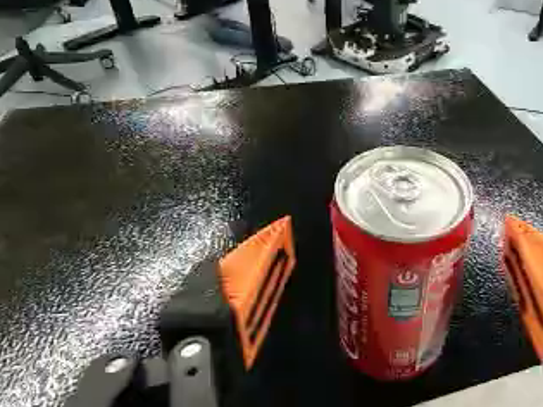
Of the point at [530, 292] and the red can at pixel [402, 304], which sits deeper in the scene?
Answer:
red can at pixel [402, 304]
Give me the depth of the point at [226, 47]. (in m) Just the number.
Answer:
2.56
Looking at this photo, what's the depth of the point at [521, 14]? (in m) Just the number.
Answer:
2.70
